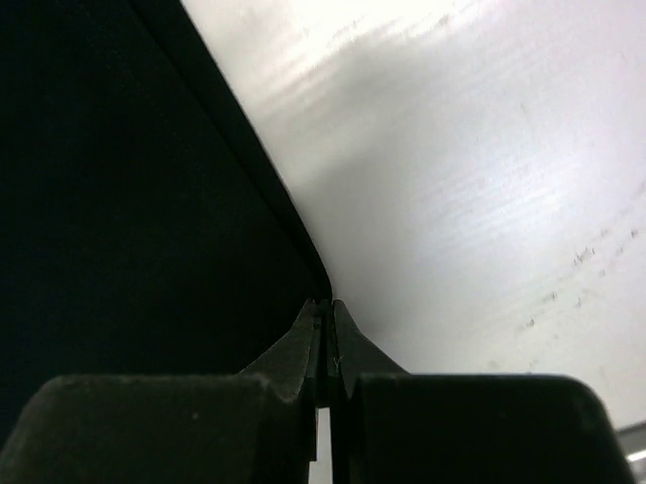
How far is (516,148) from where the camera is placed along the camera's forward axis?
0.397 ft

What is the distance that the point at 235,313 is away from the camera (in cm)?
14.8

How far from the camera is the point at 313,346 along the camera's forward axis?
0.10 m

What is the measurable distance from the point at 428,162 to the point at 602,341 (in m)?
0.10

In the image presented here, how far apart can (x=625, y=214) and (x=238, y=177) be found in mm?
125

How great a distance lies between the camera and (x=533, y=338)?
147mm

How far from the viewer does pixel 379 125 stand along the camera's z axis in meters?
0.12

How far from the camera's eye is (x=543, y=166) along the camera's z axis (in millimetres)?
122

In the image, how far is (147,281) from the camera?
0.15 m

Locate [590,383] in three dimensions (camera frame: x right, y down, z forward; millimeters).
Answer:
(102, 54, 152)

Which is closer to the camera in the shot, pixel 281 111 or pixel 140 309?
pixel 281 111

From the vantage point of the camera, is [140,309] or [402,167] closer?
[402,167]

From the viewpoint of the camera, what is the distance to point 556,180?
12.3cm

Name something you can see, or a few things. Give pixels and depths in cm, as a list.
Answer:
- black t-shirt (132, 202): 13.5 cm
- hem (325, 300): 13.9 cm

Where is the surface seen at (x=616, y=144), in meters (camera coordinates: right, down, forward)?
(0.086, -0.030, 0.117)

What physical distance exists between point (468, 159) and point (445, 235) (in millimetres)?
26

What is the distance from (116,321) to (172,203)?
0.06 meters
